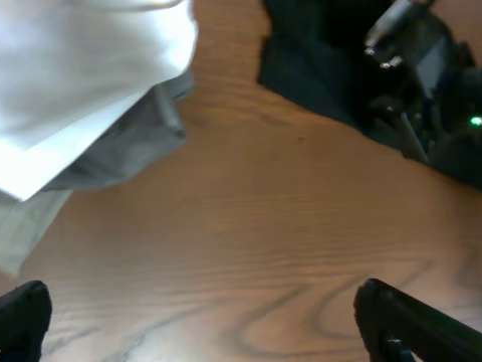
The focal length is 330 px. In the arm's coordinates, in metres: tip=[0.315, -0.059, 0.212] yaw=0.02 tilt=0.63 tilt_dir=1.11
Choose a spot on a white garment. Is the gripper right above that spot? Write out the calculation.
White garment: pixel (13, 75)
Going straight down, the gripper lands at: (126, 239)
Offset right in the picture ≈ -0.077 m
Offset up in the picture ≈ 0.100 m
Picture right, in the arm's axes = (cos(yaw), sin(yaw)) = (cos(0.02), sin(0.02)) = (1.000, 0.020)
Picture up, in the arm's axes = (-sin(yaw), cos(yaw)) = (-0.020, 1.000)
Move = offset right * picture right + offset up * picture up = -0.077 * (1.000, 0.020) + 0.100 * (-0.020, 1.000) = (-0.079, 0.098) m
Goal = tip + move = (0.315, -0.059) + (-0.079, 0.098) = (0.236, 0.039) m
Distance to move = sqrt((-0.079)^2 + 0.098^2) = 0.126 m
Lined up (within 0.02 m)? 0.126 >= 0.02, so no
